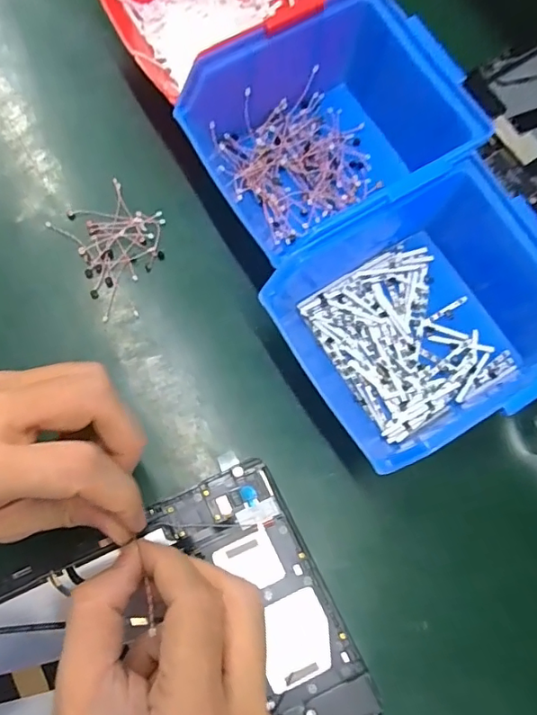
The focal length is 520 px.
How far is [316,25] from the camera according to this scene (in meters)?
0.34

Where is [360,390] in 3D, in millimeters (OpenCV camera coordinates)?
(54, 23, 323)

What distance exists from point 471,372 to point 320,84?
0.693ft

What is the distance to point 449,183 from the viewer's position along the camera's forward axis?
316 mm

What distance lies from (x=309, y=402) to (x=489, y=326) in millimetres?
121

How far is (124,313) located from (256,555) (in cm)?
16.7

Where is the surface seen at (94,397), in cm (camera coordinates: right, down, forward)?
(-6.9, 1.7, 19.6)

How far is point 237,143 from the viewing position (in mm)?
363

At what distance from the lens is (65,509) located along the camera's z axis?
210 millimetres

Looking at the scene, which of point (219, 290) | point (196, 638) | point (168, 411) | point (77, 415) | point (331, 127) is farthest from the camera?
point (331, 127)

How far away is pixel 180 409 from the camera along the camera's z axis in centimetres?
30.9

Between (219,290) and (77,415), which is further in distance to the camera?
(219,290)

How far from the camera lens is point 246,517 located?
0.906 feet

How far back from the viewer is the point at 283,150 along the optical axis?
363mm

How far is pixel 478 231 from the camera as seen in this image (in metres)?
0.35

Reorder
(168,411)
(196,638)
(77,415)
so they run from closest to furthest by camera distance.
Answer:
(196,638) < (77,415) < (168,411)

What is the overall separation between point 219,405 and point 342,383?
77 mm

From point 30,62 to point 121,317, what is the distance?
0.665ft

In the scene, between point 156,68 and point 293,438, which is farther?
point 156,68

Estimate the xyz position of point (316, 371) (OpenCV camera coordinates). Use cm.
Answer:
(2.7, 1.2, 32.8)

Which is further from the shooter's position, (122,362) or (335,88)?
(335,88)

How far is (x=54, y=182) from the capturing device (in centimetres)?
34.7

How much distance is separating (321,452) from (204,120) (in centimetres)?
21.5
